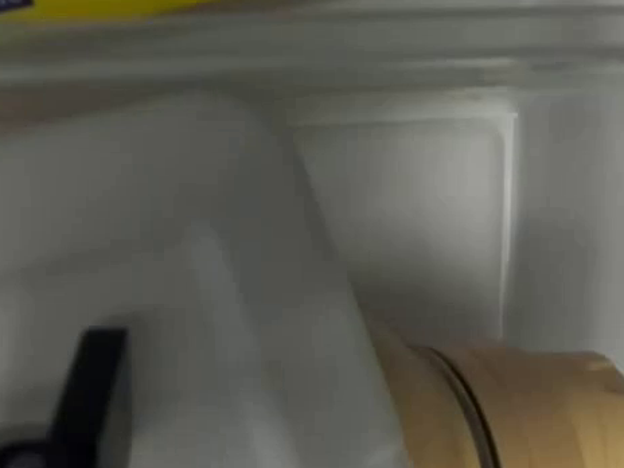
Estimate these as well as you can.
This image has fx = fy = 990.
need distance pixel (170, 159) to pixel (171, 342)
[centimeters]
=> 2.3 cm
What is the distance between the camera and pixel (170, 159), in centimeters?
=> 11.7 cm
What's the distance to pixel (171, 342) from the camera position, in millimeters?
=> 121 mm
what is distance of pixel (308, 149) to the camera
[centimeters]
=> 26.1 cm
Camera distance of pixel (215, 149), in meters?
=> 0.119 m
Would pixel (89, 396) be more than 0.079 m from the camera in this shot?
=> yes
